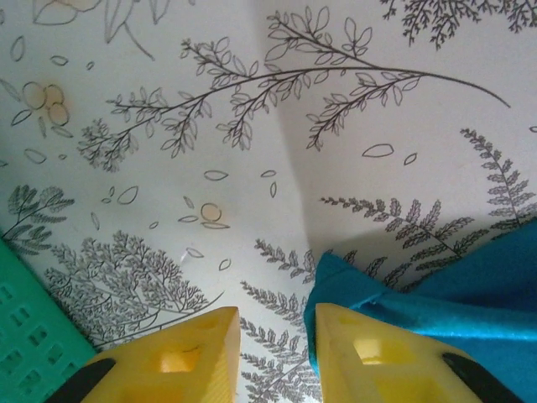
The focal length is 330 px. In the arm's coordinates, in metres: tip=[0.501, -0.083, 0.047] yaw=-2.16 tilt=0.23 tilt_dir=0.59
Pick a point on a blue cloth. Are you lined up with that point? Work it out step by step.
Blue cloth: at (476, 306)
Going straight down, the gripper lands at: (292, 272)
Error right in the image ≈ 0.057 m
Error up in the image ≈ 0.001 m
Image right, in the arm's axes = (cos(yaw), sin(yaw)) = (cos(-2.16), sin(-2.16)) = (-0.556, -0.831)
Image up, in the arm's axes = (-sin(yaw), cos(yaw)) = (0.831, -0.556)
Move = error right · image right + error up · image up = 0.057 · (-0.556, -0.831) + 0.001 · (0.831, -0.556) = (-0.031, -0.048) m
Goal = tip + move = (0.501, -0.083) + (-0.031, -0.048) = (0.470, -0.131) m
Length of the move = √((-0.031)² + (-0.048)²) = 0.057 m
Lined up (within 0.02 m)? 0.057 ≥ 0.02, so no
